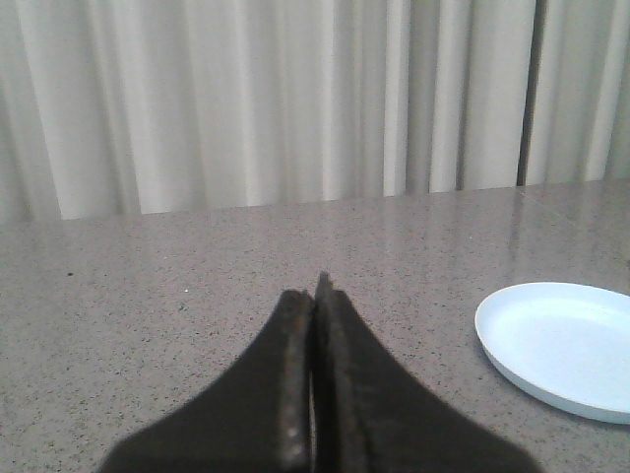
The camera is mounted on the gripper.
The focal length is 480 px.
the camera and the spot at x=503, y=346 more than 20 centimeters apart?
yes
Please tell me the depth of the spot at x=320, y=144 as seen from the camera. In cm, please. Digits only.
81.4
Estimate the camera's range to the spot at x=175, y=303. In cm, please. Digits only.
53.6
